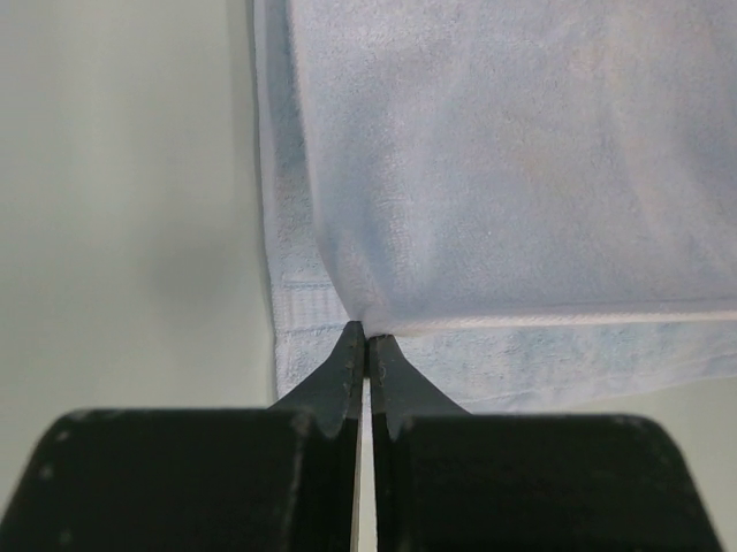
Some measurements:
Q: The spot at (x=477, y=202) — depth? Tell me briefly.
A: About 22.2 cm from the camera.
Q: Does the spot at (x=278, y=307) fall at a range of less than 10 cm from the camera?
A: No.
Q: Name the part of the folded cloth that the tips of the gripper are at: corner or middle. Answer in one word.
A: Corner
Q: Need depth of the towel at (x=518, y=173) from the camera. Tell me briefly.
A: Around 22.7 cm.
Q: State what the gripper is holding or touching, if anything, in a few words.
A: a corner of the light blue towel
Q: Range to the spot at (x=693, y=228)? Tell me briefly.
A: I'd say 25.5 cm.
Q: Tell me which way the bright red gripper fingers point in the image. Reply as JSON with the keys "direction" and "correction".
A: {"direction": "up", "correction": "the gripper fingers are black, not bright red"}
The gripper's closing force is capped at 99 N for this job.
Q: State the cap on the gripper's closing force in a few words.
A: 99 N
